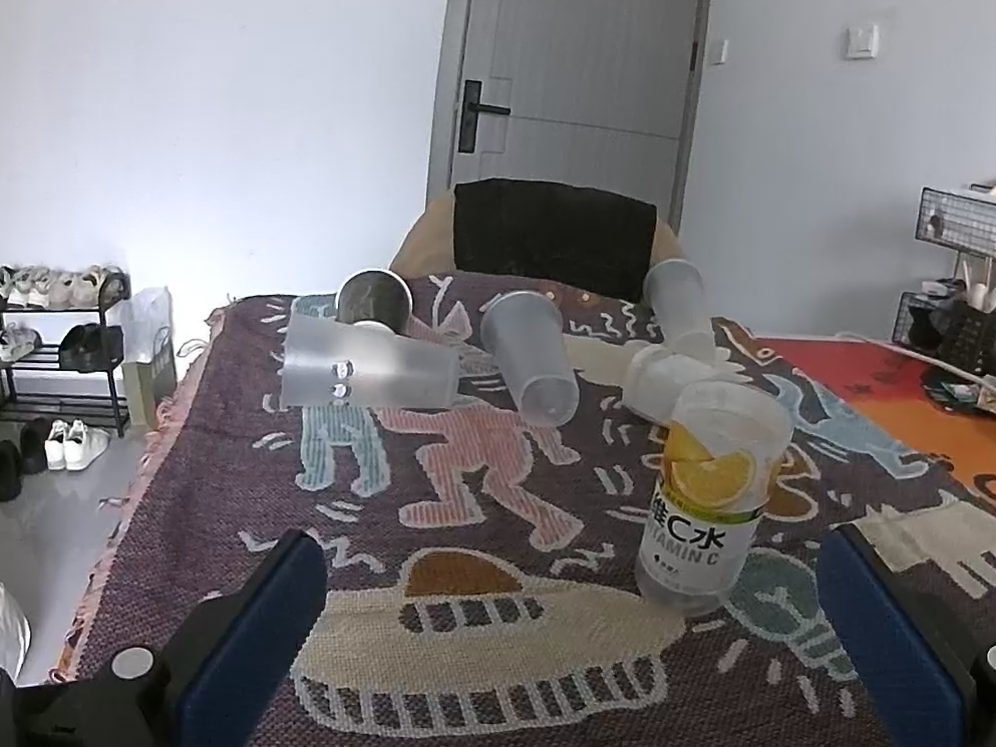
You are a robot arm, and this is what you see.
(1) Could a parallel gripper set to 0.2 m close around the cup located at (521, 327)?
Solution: Yes.
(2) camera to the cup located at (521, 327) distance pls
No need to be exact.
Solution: 60 cm.
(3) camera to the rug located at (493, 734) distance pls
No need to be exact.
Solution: 24 cm.
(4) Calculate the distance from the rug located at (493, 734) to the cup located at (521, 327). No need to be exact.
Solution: 41 cm.
